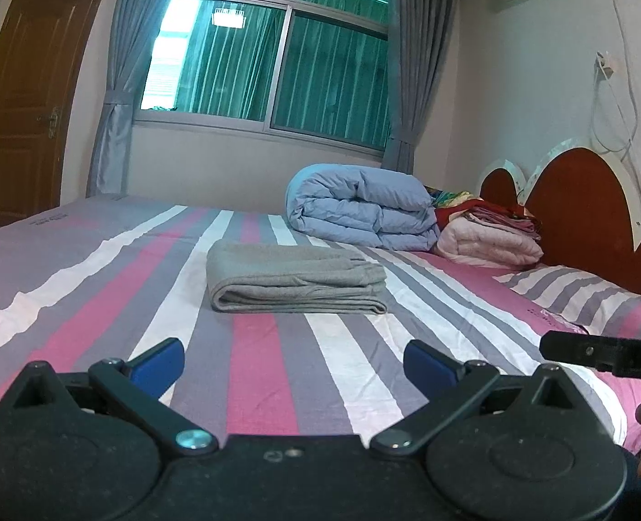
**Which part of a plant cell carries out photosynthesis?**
The chloroplast

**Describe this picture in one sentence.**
A black gripper with blue pads faces a bed with a striped sheet, folded grey fabric and bundled bedding, in a room with a curtained window and a wooden door.

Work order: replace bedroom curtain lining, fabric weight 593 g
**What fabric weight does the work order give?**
The work order gives a fabric weight of 593 g.

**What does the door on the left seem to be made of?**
It seems to be made of brown wood.

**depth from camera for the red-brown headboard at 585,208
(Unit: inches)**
Around 41.6 inches.

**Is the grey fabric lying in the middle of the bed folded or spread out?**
It is folded into a neat, flat stack.

